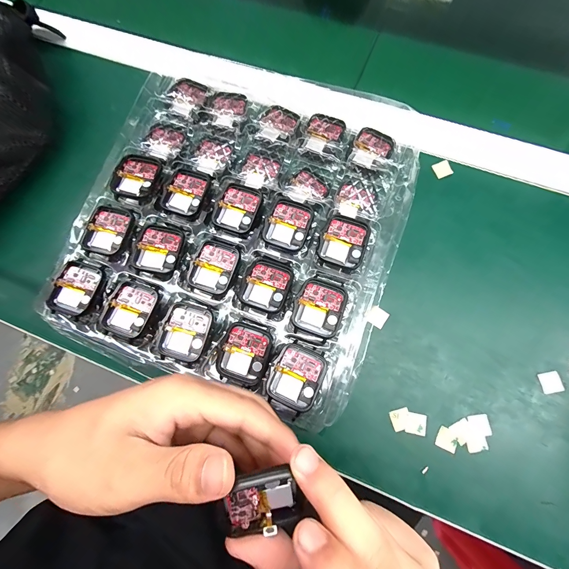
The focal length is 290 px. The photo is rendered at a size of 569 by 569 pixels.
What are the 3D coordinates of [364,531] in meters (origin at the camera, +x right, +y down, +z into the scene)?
(0.033, 0.101, 0.117)

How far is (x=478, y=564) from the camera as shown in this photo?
69.1cm

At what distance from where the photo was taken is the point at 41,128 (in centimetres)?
27.8

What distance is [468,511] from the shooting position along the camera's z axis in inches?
8.42

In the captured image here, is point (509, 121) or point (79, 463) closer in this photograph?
point (79, 463)

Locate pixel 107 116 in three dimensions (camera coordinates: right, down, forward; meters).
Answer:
(-0.193, -0.183, 0.312)

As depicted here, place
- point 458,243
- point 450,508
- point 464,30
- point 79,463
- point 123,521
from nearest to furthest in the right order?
1. point 79,463
2. point 450,508
3. point 458,243
4. point 123,521
5. point 464,30

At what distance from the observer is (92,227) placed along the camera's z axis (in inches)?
9.83

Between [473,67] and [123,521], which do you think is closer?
[123,521]

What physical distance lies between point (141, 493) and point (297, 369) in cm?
11.9

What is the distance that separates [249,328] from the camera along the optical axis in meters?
0.23

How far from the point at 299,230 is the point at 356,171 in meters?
0.08

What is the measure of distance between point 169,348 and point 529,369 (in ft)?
0.96

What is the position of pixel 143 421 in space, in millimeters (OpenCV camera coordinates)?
(-74, 72, 150)

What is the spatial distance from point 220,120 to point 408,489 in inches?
14.21

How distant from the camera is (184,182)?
0.857 feet

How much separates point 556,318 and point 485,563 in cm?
81.2

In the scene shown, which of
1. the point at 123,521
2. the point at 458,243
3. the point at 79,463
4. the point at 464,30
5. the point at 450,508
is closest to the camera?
the point at 79,463

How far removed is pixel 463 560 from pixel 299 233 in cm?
97.8

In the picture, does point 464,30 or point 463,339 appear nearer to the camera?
point 463,339

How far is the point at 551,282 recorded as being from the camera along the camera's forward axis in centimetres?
24.7

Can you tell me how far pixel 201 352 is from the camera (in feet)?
0.73

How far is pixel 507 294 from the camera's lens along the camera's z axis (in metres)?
0.24
